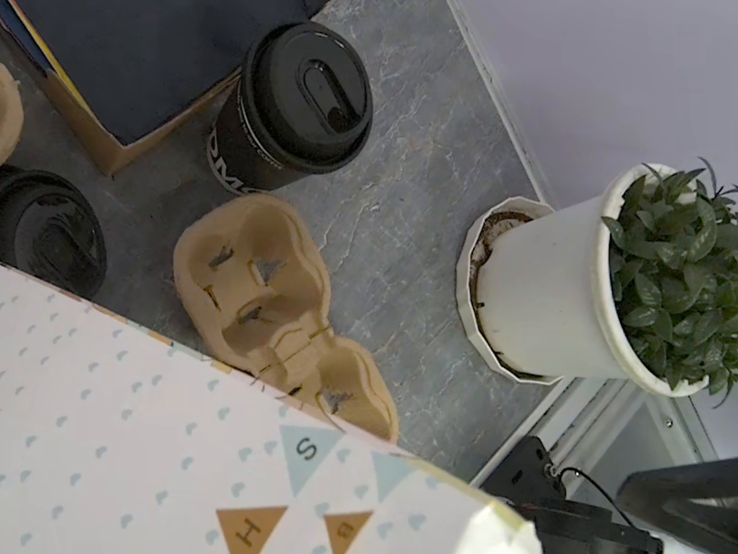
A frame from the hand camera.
Q1. Compare the depth of the point at column 319, row 348 and the point at column 513, row 90. Which is farther?
A1. point at column 513, row 90

Q2. Depth check: is the point at column 592, row 480 in front of the point at column 159, row 305 from the camera's point of view?
A2. No.

Q3. Please estimate how far the point at column 319, row 348 lies from the point at column 250, row 272. Give it in millimeters.
A3. 70

